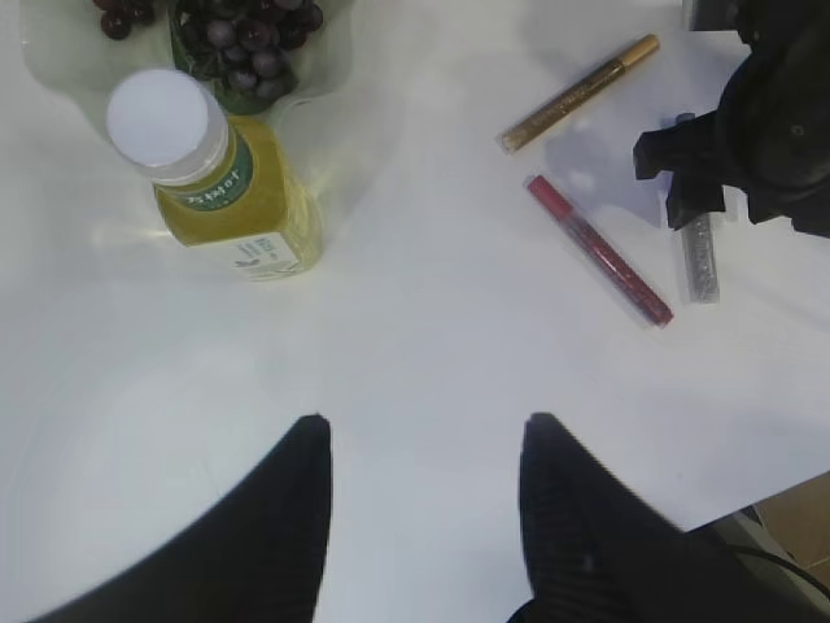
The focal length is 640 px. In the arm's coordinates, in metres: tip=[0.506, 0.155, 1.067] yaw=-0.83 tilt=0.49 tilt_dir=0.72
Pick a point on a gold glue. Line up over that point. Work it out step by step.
Gold glue: pixel (579, 91)
Going straight down, the gripper lands at: (416, 394)
Error right in the image ~ 0.110 m
Error up in the image ~ 0.206 m
Image right, in the arm's axes = (cos(yaw), sin(yaw)) = (cos(-0.83), sin(-0.83)) = (0.675, -0.738)
Image up, in the arm's axes = (-sin(yaw), cos(yaw)) = (0.738, 0.675)
Move = error right * image right + error up * image up = 0.110 * (0.675, -0.738) + 0.206 * (0.738, 0.675) = (0.226, 0.058) m
Target = tip + move = (0.506, 0.155) + (0.226, 0.058) = (0.732, 0.213) m
Length of the move = sqrt(0.226**2 + 0.058**2) = 0.233 m
Lined up to begin with (within 0.02 m)? 0.233 >= 0.02, so no
